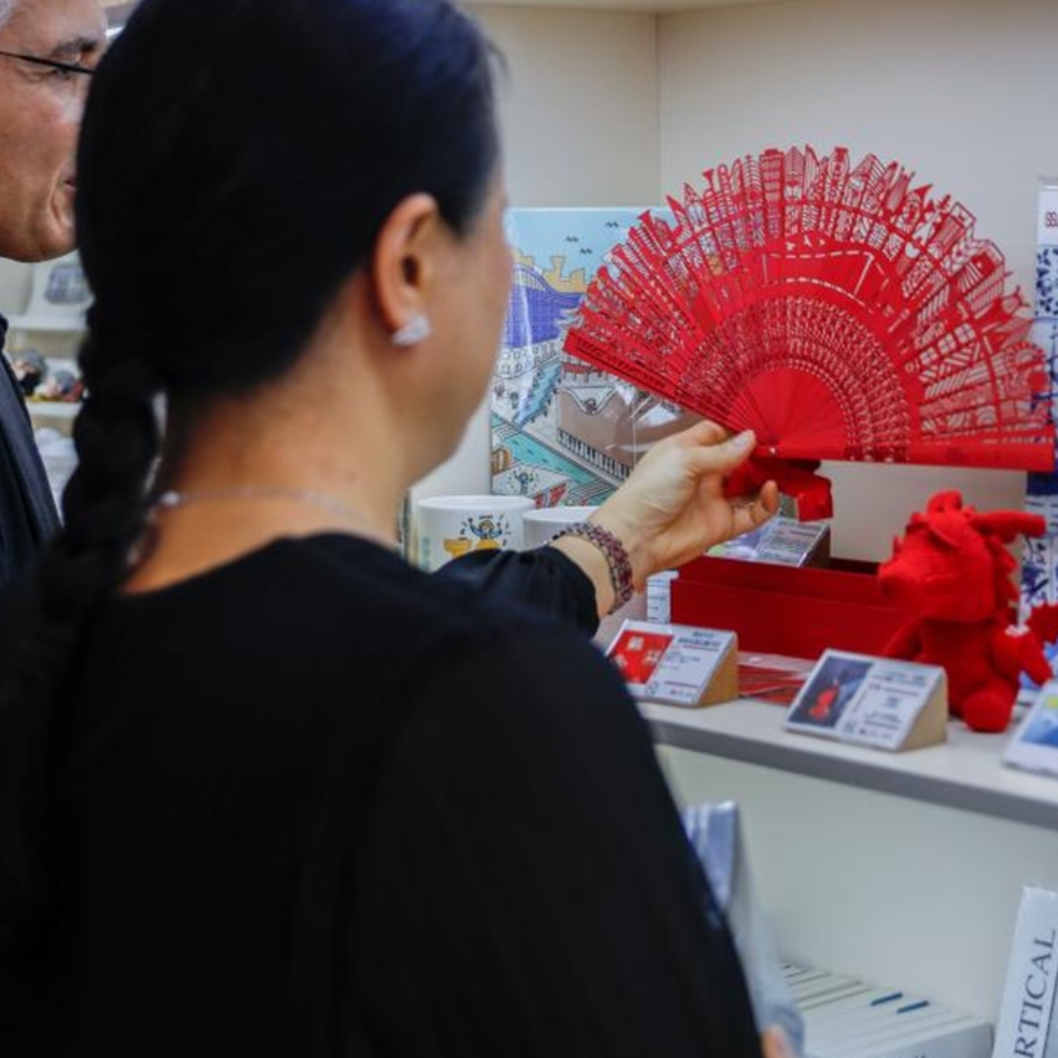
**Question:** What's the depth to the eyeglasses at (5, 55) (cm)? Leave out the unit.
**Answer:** 174.0

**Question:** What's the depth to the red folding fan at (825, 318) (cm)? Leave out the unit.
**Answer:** 175.5

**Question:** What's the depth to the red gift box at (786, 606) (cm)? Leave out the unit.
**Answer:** 178.4

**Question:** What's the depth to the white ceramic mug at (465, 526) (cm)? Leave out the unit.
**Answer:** 194.5

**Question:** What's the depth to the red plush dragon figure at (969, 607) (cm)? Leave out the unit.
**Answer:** 164.3

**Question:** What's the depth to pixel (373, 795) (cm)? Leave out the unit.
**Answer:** 114.5

